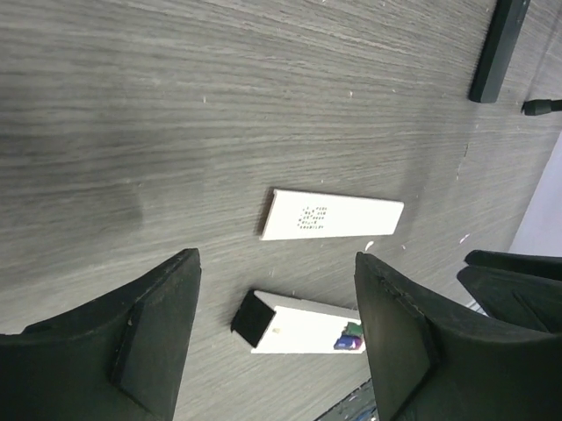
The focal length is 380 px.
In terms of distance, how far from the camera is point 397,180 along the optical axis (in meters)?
0.294

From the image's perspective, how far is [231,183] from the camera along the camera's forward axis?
0.597ft

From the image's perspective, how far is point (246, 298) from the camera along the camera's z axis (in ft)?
0.724

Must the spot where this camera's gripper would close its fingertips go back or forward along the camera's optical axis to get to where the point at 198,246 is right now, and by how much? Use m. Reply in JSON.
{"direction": "forward", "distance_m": 0.034}

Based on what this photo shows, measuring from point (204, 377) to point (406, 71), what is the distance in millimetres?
230

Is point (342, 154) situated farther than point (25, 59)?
Yes

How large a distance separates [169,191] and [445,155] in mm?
267

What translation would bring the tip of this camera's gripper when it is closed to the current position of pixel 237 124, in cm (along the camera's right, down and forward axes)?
(-1.7, -5.8, 2.2)

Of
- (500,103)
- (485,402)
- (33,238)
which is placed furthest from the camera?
(500,103)

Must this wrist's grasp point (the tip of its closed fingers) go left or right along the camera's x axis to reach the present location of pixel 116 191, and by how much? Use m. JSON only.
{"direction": "left", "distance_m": 0.060}

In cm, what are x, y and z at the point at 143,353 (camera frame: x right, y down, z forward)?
(-3.3, 3.4, 9.0)

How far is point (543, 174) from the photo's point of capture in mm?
643

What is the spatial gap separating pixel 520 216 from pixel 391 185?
489 mm

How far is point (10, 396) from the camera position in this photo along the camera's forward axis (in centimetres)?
5.2

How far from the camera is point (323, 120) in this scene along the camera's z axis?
210mm

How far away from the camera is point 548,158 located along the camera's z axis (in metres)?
0.624

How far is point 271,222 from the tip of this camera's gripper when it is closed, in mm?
58

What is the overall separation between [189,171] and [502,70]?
0.977 ft

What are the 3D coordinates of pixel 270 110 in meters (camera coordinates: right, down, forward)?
(-0.005, -0.048, 0.181)

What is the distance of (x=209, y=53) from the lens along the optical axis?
0.149 meters

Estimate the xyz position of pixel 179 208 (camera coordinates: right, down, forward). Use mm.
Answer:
(-45, -1, 167)

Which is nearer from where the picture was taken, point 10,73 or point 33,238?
point 10,73

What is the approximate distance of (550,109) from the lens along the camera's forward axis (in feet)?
1.381

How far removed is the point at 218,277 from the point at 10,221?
10.0cm

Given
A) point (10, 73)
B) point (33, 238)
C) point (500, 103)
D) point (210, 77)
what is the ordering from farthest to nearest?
point (500, 103)
point (210, 77)
point (33, 238)
point (10, 73)

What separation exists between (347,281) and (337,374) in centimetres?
11.7

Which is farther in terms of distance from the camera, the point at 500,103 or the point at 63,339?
the point at 500,103
